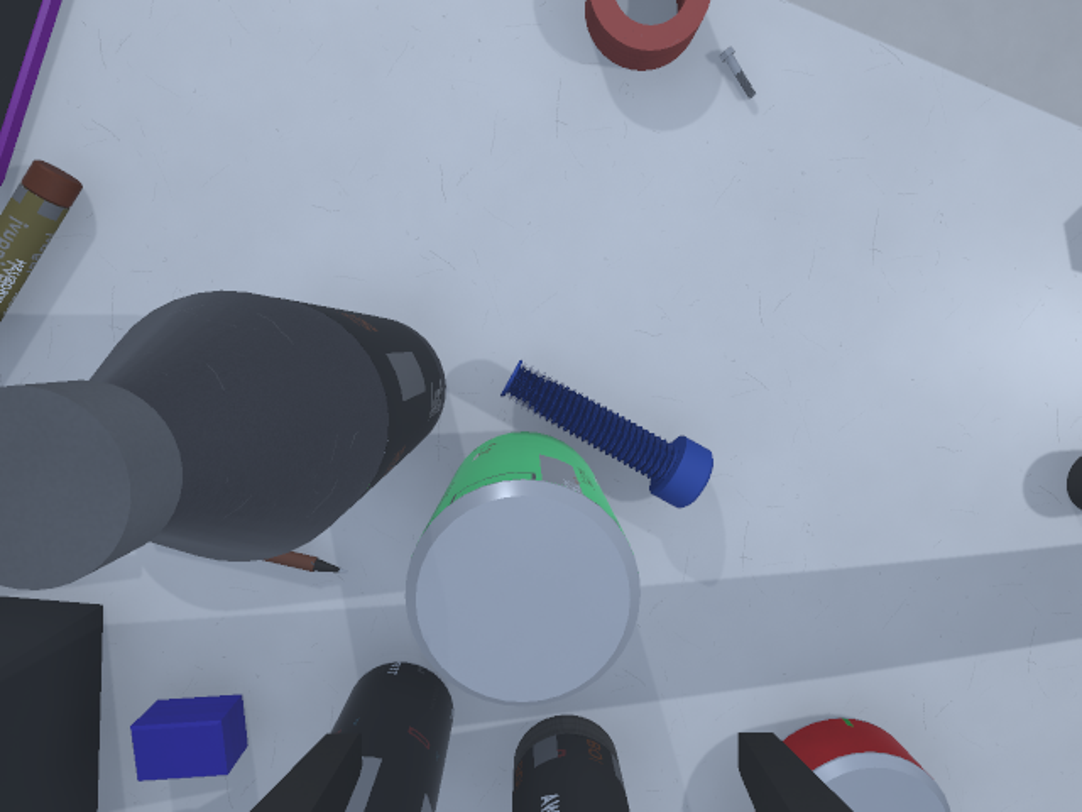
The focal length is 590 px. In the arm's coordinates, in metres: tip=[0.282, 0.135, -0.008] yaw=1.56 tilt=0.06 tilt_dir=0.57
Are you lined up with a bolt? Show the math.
Bolt: at (619, 437)
Where the gripper would land: (542, 629)
Error right in the image: about 0.038 m
Error up in the image: about 0.046 m
Image right, in the arm's axes = (cos(yaw), sin(yaw)) = (cos(1.56), sin(1.56)) = (0.011, 1.000)
Image up, in the arm's axes = (-sin(yaw), cos(yaw)) = (-1.000, 0.011)
Move = error right * image right + error up * image up = 0.038 * (0.011, 1.000) + 0.046 * (-1.000, 0.011) = (-0.046, 0.039) m
Target = tip + move = (0.282, 0.135) + (-0.046, 0.039) = (0.236, 0.174) m
Length of the move = sqrt((-0.046)^2 + 0.039^2) = 0.060 m
Lined up (within 0.02 m)? 0.060 >= 0.02, so no
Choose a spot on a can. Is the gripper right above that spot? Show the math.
Can: at (523, 576)
Where the gripper would land: (542, 629)
Error right in the image: about -0.006 m
Error up in the image: about 0.018 m
Image right, in the arm's axes = (cos(yaw), sin(yaw)) = (cos(1.56), sin(1.56)) = (0.011, 1.000)
Image up, in the arm's axes = (-sin(yaw), cos(yaw)) = (-1.000, 0.011)
Move = error right * image right + error up * image up = -0.006 * (0.011, 1.000) + 0.018 * (-1.000, 0.011) = (-0.018, -0.006) m
Target = tip + move = (0.282, 0.135) + (-0.018, -0.006) = (0.264, 0.129) m
Length of the move = sqrt((-0.018)^2 + (-0.006)^2) = 0.019 m
Lined up (within 0.02 m)? 0.019 < 0.02, so yes
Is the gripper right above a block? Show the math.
Block: at (190, 738)
Where the gripper would land: (542, 629)
Error right in the image: about -0.163 m
Error up in the image: about -0.092 m
Image right, in the arm's axes = (cos(yaw), sin(yaw)) = (cos(1.56), sin(1.56)) = (0.011, 1.000)
Image up, in the arm's axes = (-sin(yaw), cos(yaw)) = (-1.000, 0.011)
Move = error right * image right + error up * image up = -0.163 * (0.011, 1.000) + (-0.092) * (-1.000, 0.011) = (0.090, -0.164) m
Target = tip + move = (0.282, 0.135) + (0.090, -0.164) = (0.372, -0.029) m
Length of the move = sqrt(0.090^2 + (-0.164)^2) = 0.187 m
Lined up (within 0.02 m)? 0.187 >= 0.02, so no
